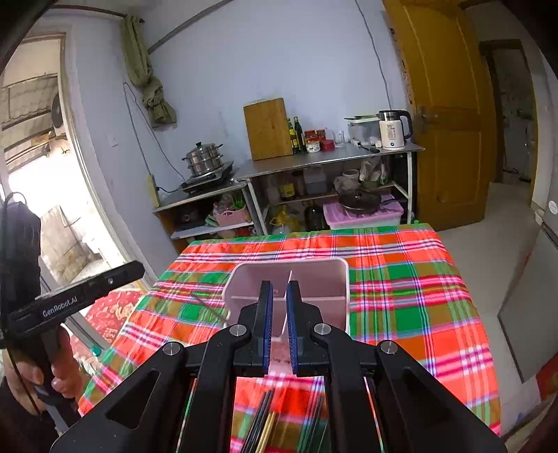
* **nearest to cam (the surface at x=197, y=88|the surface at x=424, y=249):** the surface at x=424, y=249
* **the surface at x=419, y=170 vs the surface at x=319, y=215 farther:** the surface at x=319, y=215
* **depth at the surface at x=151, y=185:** 131 centimetres
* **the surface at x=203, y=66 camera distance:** 124 centimetres
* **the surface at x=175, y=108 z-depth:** 142 centimetres
